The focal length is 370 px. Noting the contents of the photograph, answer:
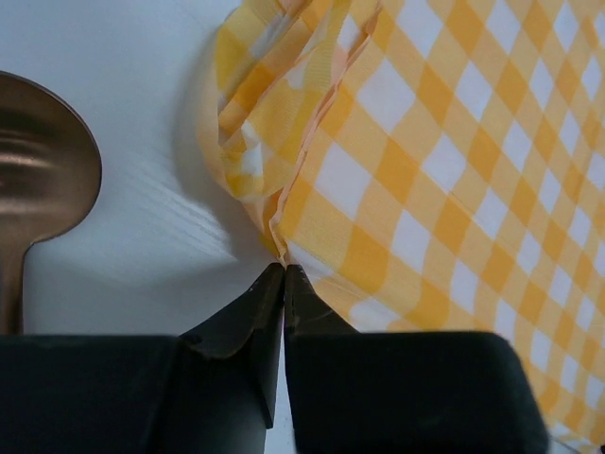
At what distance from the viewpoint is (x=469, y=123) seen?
0.705 ft

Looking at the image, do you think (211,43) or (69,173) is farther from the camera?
(211,43)

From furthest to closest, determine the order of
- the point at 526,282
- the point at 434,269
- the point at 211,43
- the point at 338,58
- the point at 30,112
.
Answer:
1. the point at 526,282
2. the point at 434,269
3. the point at 338,58
4. the point at 211,43
5. the point at 30,112

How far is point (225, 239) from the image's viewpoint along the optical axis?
15.3 centimetres

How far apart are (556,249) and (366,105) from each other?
198 millimetres

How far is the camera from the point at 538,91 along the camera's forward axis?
0.814 ft

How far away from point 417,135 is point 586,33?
7.64 inches

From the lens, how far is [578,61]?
0.27 meters

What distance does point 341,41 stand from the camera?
0.17 metres

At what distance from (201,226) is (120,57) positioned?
0.220ft

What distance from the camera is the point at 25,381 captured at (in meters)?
0.03

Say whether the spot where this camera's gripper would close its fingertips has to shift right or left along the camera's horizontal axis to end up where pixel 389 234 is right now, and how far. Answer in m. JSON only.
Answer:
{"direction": "right", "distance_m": 0.049}

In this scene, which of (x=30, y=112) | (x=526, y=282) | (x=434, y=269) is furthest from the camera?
(x=526, y=282)

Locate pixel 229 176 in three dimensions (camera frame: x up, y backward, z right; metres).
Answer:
(0.022, -0.145, -0.030)

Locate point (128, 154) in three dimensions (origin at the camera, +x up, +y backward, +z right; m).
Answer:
(0.028, -0.133, -0.064)

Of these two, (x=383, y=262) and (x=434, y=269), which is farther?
(x=434, y=269)

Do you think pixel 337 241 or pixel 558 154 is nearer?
pixel 337 241

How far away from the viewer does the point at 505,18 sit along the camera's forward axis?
223mm

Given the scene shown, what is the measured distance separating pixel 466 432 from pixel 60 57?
0.494 feet

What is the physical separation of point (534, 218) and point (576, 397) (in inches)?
6.42

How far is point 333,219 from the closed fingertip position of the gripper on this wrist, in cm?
3.5

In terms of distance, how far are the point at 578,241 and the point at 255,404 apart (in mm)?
309

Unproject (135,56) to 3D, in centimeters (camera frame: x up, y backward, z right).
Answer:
(6.4, -13.3, -6.1)

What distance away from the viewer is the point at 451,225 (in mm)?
212

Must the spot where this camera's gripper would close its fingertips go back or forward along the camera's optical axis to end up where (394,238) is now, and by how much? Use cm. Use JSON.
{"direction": "forward", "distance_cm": 4.0}

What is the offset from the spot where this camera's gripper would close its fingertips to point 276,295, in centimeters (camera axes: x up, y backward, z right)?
(-0.4, 3.3, -0.3)

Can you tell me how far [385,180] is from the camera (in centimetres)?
18.5
